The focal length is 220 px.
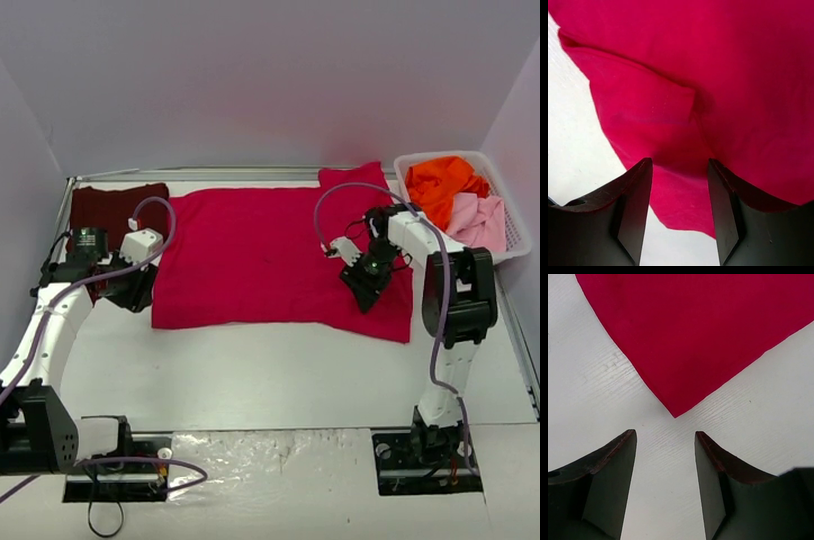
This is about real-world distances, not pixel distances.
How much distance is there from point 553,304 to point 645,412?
15.8 centimetres

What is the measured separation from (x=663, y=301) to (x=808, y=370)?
187 millimetres

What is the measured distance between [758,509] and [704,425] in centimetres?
22.0

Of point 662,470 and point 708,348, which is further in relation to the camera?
point 662,470

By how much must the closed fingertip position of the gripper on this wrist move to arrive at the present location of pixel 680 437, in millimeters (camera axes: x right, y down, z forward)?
(10, 20, 125)

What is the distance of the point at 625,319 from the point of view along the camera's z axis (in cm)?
23.7

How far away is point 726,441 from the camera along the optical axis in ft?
0.909

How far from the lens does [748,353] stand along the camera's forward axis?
0.250 meters

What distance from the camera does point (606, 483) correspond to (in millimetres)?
83

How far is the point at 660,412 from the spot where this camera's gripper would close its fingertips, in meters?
0.119

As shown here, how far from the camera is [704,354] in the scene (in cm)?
24.9

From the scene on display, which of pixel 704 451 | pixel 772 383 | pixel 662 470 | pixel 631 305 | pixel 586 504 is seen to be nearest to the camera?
pixel 586 504

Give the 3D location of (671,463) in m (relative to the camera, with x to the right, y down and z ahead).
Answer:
(-0.012, 0.074, 0.282)

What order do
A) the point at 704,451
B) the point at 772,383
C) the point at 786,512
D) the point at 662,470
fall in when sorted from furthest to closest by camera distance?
the point at 662,470
the point at 772,383
the point at 704,451
the point at 786,512

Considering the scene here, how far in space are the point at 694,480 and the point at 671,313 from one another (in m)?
0.210

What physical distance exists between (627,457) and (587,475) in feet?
0.176

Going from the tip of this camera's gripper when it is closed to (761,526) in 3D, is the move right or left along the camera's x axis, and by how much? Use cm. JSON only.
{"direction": "right", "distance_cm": 3.0}

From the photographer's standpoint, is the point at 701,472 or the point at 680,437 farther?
the point at 680,437

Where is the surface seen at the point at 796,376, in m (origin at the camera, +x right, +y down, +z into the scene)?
(0.137, -0.036, 0.262)

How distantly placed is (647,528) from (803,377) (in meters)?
0.287

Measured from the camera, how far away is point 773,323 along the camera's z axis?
242 millimetres

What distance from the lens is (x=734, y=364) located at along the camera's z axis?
25.3 cm

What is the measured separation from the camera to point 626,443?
0.120m

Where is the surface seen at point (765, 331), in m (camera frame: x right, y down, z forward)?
(0.094, -0.084, 0.244)

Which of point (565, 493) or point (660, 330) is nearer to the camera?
point (565, 493)

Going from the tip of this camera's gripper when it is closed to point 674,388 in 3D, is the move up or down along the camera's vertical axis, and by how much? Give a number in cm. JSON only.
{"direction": "up", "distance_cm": 4.1}

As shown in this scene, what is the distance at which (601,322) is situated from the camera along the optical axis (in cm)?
23.8
